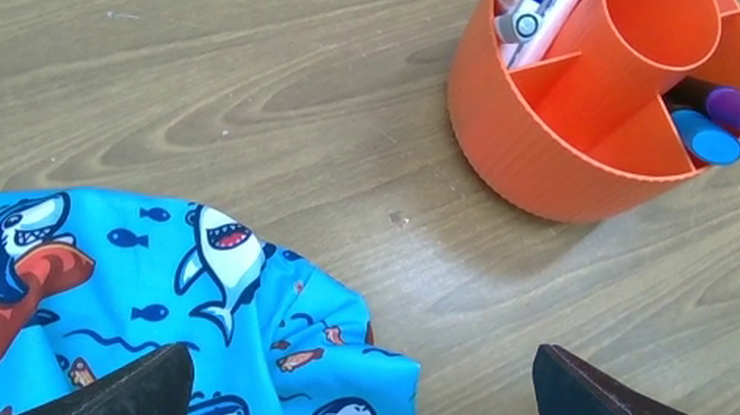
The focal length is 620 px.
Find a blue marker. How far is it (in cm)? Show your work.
Pixel: (707, 141)
Opposite edges: (671, 116), (734, 160)
Size in pixels = √((734 - 671)² + (160 - 116)²) = 77 px
Real size ≈ 3.7 cm
Distance from the camera = focal length · real size / size in pixels = 620 · 3.7 / 77 = 29.8 cm
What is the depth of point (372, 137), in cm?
36.5
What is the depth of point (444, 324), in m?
0.350
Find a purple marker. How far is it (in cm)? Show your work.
Pixel: (732, 108)
Opposite edges: (724, 126), (738, 90)
Size in pixels = √((738 - 724)² + (126 - 90)²) = 39 px
Real size ≈ 1.7 cm
Distance from the camera = focal length · real size / size in pixels = 620 · 1.7 / 39 = 27.0 cm
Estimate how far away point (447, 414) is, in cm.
33.9
